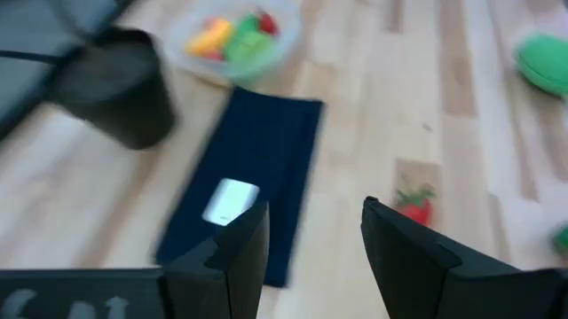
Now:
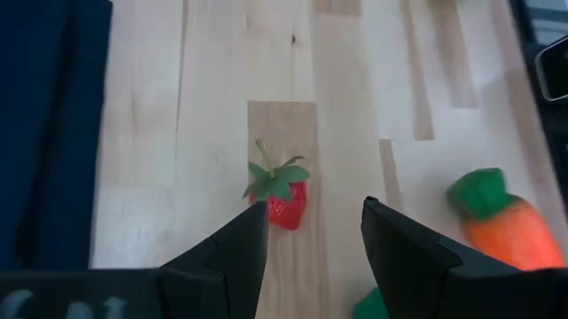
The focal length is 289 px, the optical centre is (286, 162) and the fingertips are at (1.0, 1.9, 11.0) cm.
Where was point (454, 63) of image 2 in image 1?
[558, 149]
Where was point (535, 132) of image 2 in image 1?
out of view
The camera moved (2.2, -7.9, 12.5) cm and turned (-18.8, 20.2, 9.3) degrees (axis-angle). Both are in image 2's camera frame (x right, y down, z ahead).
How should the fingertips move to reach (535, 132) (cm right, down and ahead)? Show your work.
Match in image 1: out of view, so can't triangulate
Depth by eye ≈ 22.4 cm
Right of the camera ≈ 19.6 cm
Down from the camera ≈ -2.4 cm
From the fingertips = (right, down, depth) - fingertips = (19.6, -2.4, 22.4) - (1.0, 1.9, 11.0) = (18.6, -4.3, 11.4) cm
Between the fingers? no
